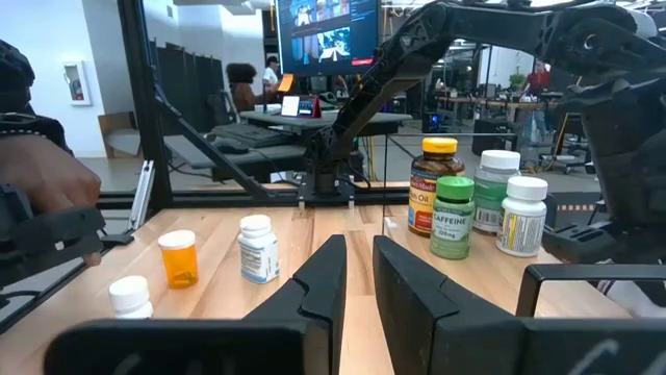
If the white-capped bottle at (x=257, y=240) stays put, which way does the white-cap bottle at (x=128, y=290) go to reach it, right or left?
Answer:
right
Camera stays still; the white cap at (x=526, y=188) moves. Right or left to be horizontally centred?
Answer:
left
Measured from the white-cap bottle at (x=128, y=290), is the white cap at (x=526, y=188) up or down in the camera frame?
Answer:
up
